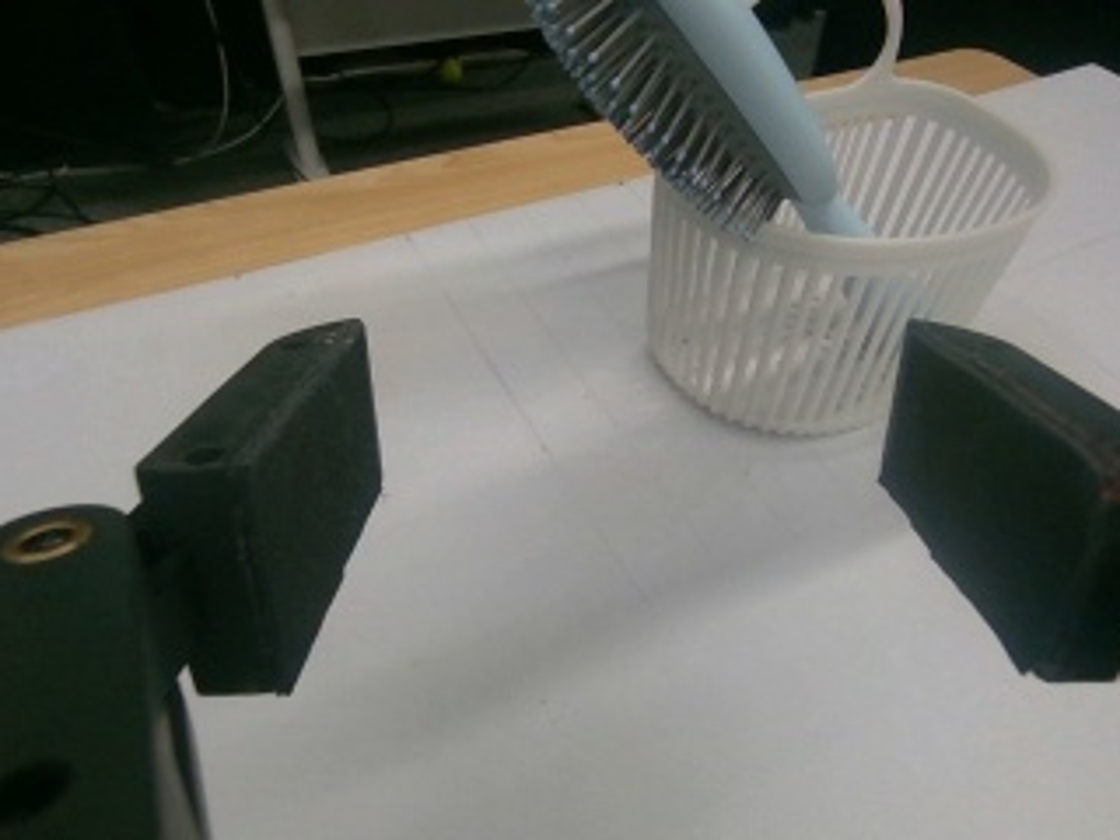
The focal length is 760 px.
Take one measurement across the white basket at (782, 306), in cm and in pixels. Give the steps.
Actual size ≈ 15.8 cm
Edges: (686, 392), (955, 92)
Size in the image = √((955 - 686)² + (392 - 92)²) = 403 px
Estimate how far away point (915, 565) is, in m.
0.259
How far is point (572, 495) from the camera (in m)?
0.270
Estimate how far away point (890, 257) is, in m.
0.225
